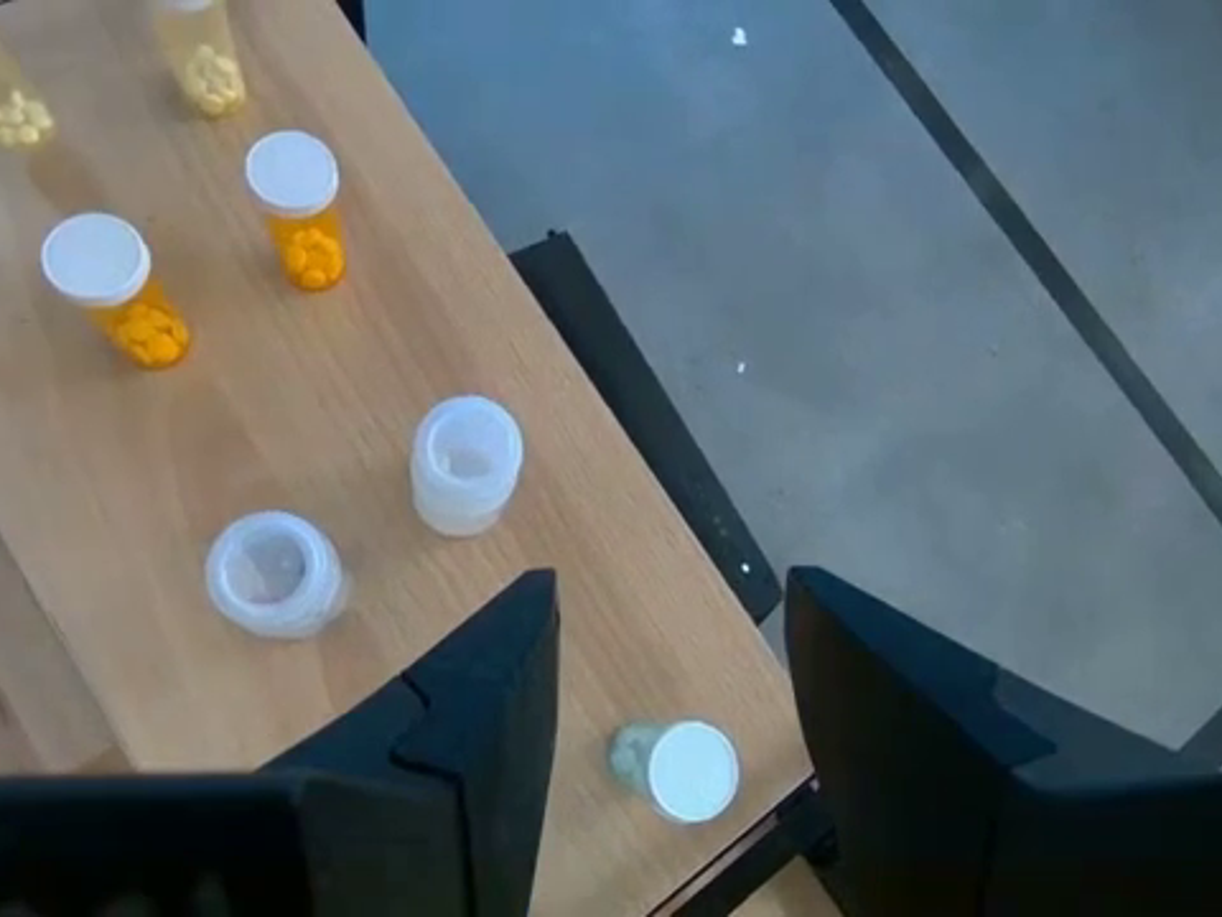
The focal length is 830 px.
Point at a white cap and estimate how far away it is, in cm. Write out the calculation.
Pixel: (276, 582)
Opposite edges: (207, 575), (344, 575)
Size in pixels = 344 - 207 = 137 px
Real size ≈ 3.5 cm
Distance = focal length × real size / size in pixels = 830 × 3.5 / 137 = 21.2 cm
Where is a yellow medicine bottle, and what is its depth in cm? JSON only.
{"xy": [95, 253], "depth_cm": 22.8}
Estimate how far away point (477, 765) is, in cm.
6.3
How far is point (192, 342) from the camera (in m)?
0.290
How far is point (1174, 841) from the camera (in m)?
0.043
